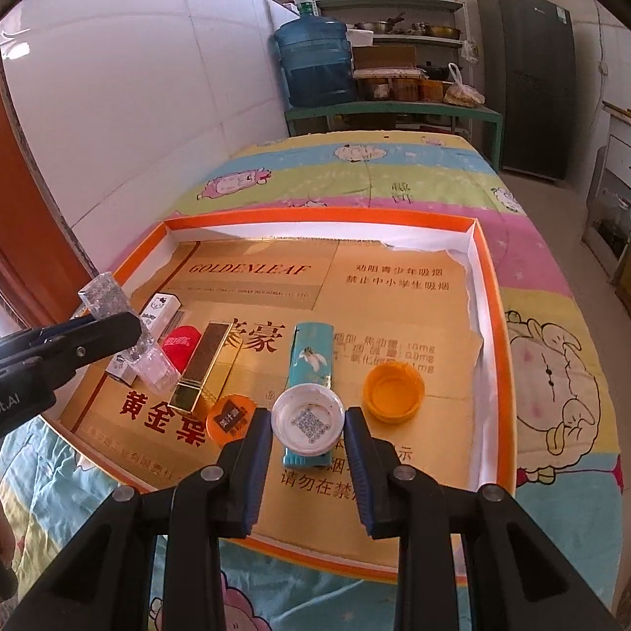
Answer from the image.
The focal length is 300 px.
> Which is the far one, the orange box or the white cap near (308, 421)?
orange box
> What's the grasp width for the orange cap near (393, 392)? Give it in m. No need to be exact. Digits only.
0.03
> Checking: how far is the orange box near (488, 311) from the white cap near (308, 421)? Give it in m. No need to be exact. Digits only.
0.12
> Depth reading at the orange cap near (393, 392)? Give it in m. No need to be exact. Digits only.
0.14
